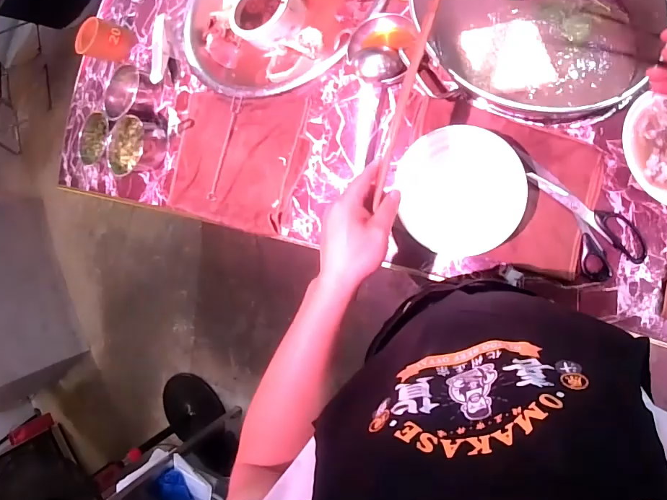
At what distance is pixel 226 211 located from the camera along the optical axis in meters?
0.78

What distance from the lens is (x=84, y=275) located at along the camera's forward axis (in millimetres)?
2175

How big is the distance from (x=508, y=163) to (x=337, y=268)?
0.27 m

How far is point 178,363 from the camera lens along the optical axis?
1955mm

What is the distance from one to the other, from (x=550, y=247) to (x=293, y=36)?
592 mm

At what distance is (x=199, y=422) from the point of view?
74.87 inches

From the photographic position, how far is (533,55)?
617mm

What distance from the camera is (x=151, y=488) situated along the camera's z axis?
4.367 ft

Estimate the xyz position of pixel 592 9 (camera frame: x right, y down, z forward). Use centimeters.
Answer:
(39.4, -42.8, 57.2)

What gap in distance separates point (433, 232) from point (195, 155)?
47.0cm

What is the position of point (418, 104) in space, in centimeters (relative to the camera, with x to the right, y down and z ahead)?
(11.8, -22.2, 63.6)

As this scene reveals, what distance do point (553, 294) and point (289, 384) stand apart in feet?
1.30

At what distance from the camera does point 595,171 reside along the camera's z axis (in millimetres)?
545

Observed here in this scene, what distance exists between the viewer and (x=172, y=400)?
1.99 meters

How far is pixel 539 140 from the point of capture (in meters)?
0.57

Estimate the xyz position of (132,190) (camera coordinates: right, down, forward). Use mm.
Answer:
(-443, -138, 890)

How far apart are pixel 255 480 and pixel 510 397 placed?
0.913ft
